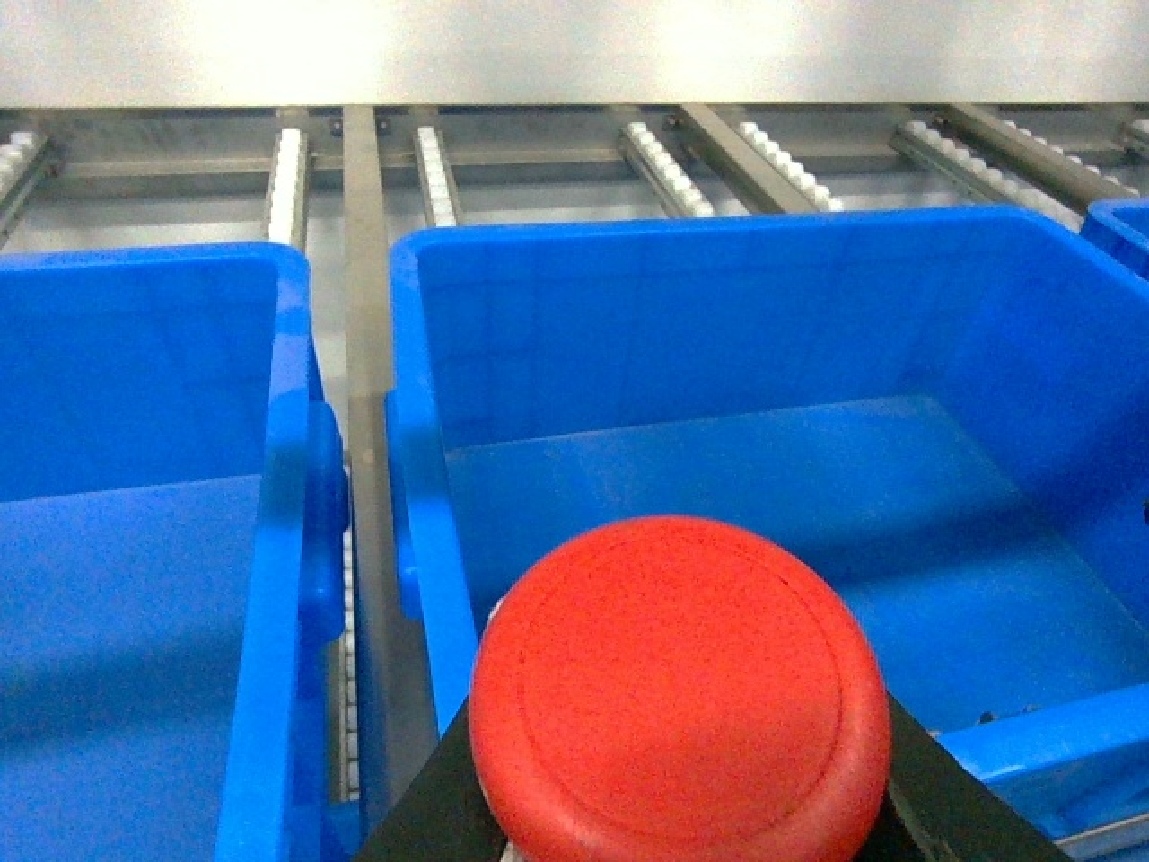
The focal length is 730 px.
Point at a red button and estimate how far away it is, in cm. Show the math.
Location: (679, 695)
Edge pixels: (473, 689), (884, 689)
Size in pixels = 884 - 473 = 411 px
Actual size ≈ 3.8 cm
Distance from the camera = focal length × actual size / size in pixels = 730 × 3.8 / 411 = 6.7 cm
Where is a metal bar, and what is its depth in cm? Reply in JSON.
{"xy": [763, 189], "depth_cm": 85.0}
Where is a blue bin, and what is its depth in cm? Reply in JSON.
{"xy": [173, 480], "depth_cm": 44.5}
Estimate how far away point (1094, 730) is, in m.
0.210
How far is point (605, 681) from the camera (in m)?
0.066
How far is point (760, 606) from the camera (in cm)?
7.0
